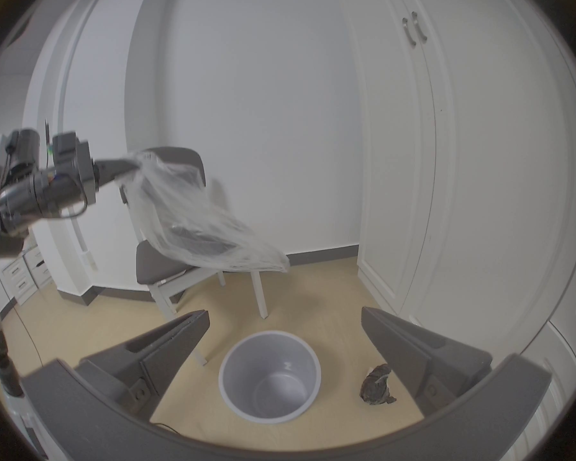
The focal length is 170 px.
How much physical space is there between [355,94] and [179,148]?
962mm

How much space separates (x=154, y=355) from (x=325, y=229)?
1032 millimetres

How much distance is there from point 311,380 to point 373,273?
0.562 meters

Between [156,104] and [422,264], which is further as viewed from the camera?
[156,104]

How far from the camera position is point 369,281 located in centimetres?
79.6

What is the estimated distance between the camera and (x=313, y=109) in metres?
0.759

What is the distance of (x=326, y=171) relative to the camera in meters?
0.897

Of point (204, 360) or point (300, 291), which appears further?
point (300, 291)

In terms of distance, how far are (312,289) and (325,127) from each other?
0.890 metres

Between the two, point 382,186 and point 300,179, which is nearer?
point 382,186

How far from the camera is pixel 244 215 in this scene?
940 mm

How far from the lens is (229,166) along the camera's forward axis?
83.3 cm

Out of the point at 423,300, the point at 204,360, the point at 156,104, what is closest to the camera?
the point at 423,300

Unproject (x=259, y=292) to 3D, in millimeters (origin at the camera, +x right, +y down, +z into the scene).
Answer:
(-115, 256, 655)

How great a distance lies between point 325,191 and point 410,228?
0.549 meters

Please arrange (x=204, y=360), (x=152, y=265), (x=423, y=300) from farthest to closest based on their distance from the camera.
(x=204, y=360)
(x=423, y=300)
(x=152, y=265)

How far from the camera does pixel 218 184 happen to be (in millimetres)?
859

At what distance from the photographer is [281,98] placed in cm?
72.3

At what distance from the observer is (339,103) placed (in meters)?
0.752

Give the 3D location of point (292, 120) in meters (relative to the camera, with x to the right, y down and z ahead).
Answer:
(0.026, -0.581, 0.775)

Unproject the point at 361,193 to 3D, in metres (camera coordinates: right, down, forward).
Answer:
(0.457, -0.230, 0.962)

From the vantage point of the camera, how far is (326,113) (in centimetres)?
77.2

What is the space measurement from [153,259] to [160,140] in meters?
0.770
